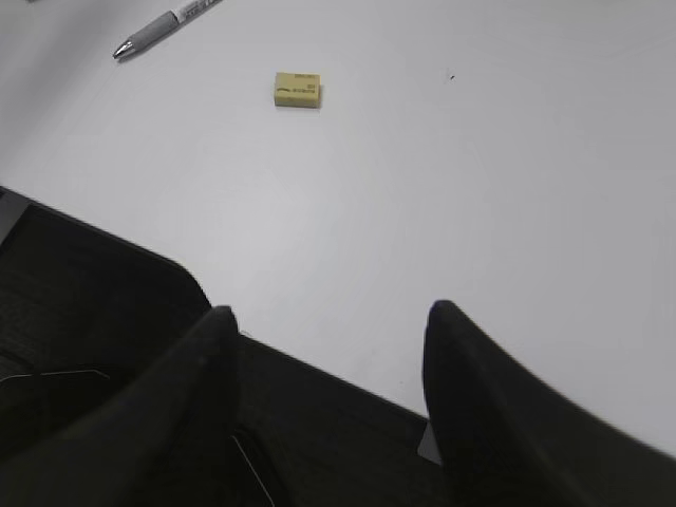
Determine whether the surface at <167, 323> or the surface at <477, 345> is closer to the camera. Answer: the surface at <477, 345>
Give me the range from the camera to the surface at <283, 100>. Answer: 366 mm
Judging from the image, how far is the surface at <321, 118> from the surface at <564, 245>? Answer: 184 mm
depth of the surface at <573, 118> Answer: 374 mm
In the actual world, the surface at <477, 345> is how far from the surface at <327, 177>? Answer: 263 mm
Please compute the straight-line distance between the surface at <167, 323> and the surface at <283, 100>. Answer: 765 mm
What's the camera depth reading for the surface at <327, 177>? Answer: 351 mm
